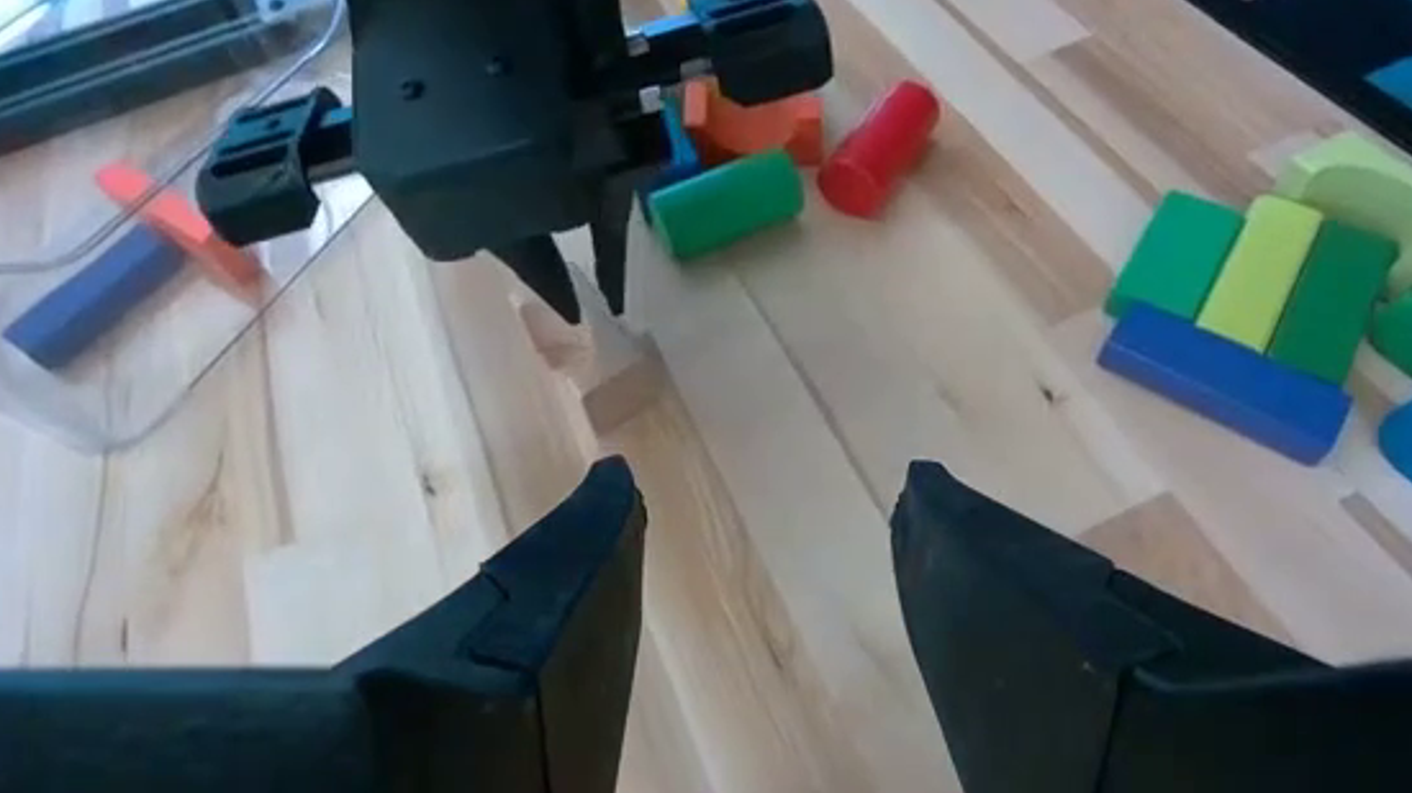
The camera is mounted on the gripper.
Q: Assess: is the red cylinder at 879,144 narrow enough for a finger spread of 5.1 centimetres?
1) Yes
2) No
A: 1)
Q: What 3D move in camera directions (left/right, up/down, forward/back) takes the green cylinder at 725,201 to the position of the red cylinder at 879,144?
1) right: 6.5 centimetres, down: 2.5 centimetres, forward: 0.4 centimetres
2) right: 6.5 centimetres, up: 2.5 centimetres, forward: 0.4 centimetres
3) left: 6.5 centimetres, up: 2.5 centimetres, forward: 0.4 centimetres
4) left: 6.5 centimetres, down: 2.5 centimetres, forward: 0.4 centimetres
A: 2)
